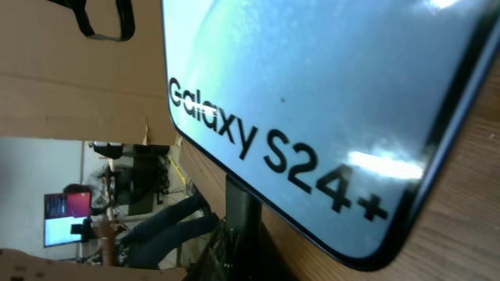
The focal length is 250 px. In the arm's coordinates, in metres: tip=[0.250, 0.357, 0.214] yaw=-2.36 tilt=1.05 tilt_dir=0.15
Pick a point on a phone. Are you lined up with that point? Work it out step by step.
Phone: at (323, 88)
Spot straight below the gripper: (454, 195)
Gap right in the image ≈ 0.056 m, after correcting for the viewing angle (in raw pixels, the point is left of the landing spot)
Gap up in the image ≈ 0.037 m
Image right, in the arm's axes = (cos(yaw), sin(yaw)) = (cos(-2.36), sin(-2.36)) = (-0.710, -0.704)
Image up, in the arm's axes = (-sin(yaw), cos(yaw)) = (0.704, -0.710)
Move = gap right × image right + gap up × image up = 0.056 × (-0.710, -0.704) + 0.037 × (0.704, -0.710) = (-0.014, -0.066) m
New position = tip + move = (0.250, 0.357) + (-0.014, -0.066) = (0.236, 0.291) m
Distance to move = √((-0.014)² + (-0.066)²) = 0.067 m
Lined up (within 0.02 m)? 0.067 ≥ 0.02, so no
